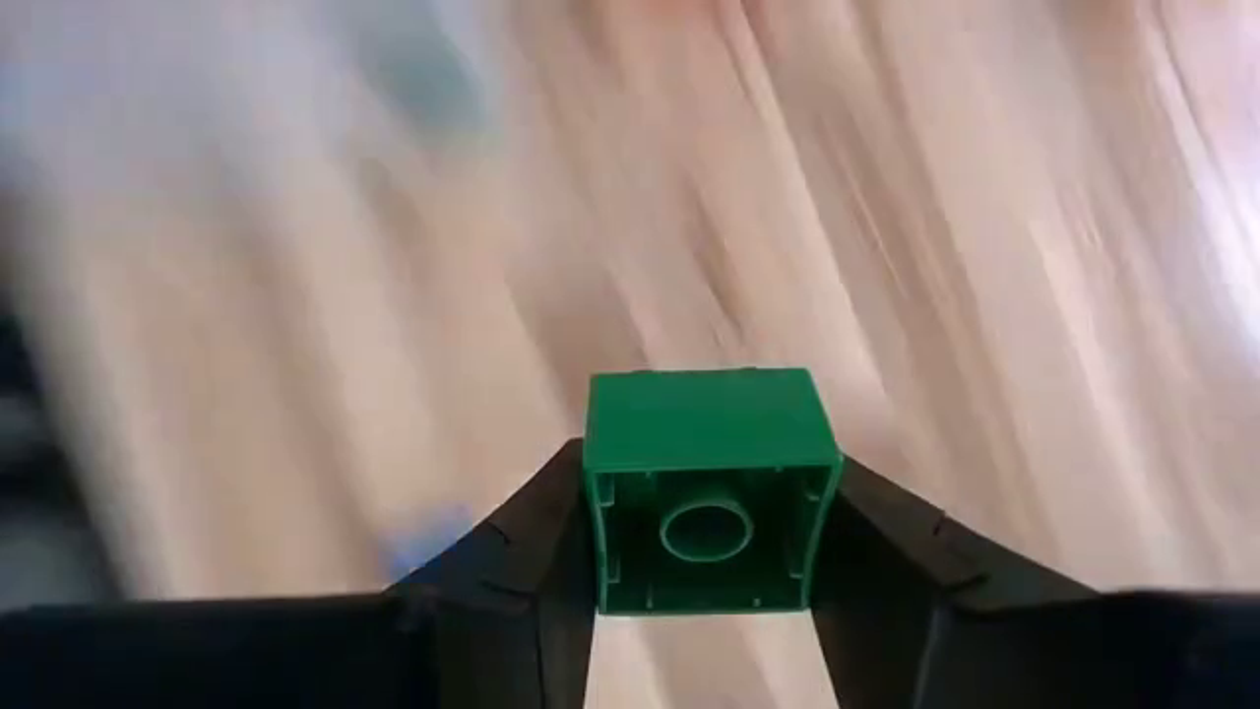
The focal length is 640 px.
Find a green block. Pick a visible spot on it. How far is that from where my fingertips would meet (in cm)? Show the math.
Where the fingertips would meet: pixel (702, 466), depth ≈ 10.9 cm
Green block: pixel (703, 489), depth ≈ 8.4 cm
Forward = object depth − fingertip depth = 8.4 − 10.9 = -2.5 cm
Right of the fingertips ≈ -0.2 cm
Down from the fingertips ≈ -0.1 cm
Distance = √(forward² + right² + down²) = √((-2.5)² + (-0.2)² + (-0.1)²) = 2.5 cm
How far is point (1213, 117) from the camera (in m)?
0.285
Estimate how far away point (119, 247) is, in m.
0.263
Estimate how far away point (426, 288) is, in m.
0.267
